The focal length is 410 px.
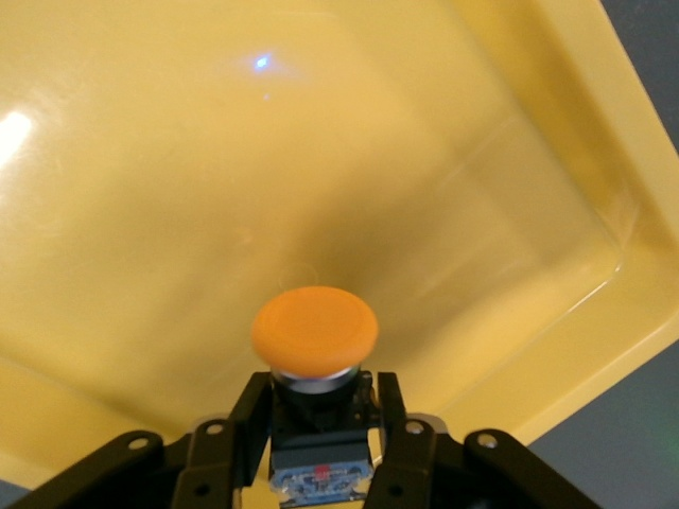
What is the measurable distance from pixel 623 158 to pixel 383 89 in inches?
3.48

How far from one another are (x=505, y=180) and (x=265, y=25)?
4.12 inches

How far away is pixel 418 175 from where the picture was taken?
15.7cm

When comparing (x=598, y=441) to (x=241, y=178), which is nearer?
(x=241, y=178)

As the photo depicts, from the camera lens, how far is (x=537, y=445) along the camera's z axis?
248mm

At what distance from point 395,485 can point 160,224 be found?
11.9cm

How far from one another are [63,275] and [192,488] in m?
0.111

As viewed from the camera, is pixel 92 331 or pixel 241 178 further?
pixel 92 331

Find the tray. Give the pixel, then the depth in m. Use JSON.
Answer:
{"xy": [160, 191], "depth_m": 0.146}

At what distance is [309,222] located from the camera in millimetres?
159

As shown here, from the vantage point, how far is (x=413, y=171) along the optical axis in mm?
156

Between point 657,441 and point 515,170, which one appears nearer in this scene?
point 515,170

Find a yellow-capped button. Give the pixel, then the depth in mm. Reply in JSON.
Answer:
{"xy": [315, 330], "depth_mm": 133}

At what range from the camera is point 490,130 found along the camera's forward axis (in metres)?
0.153

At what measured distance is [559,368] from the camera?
19.8cm

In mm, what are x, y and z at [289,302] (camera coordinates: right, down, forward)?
(-18, 16, 143)

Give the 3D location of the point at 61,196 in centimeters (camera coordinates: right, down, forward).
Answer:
(-9.8, -2.1, 14.2)

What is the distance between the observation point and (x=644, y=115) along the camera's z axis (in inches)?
5.32

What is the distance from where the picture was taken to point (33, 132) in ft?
0.431
